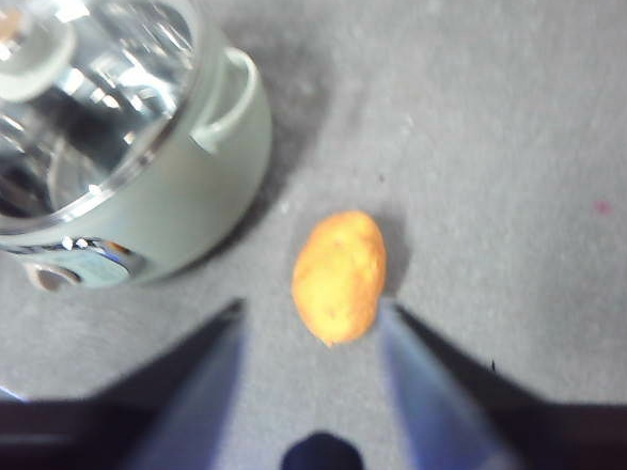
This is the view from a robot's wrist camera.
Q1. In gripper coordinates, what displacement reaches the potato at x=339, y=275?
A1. Right 1.6 cm, down 8.0 cm, forward 16.8 cm.

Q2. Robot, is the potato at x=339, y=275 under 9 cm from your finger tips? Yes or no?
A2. No.

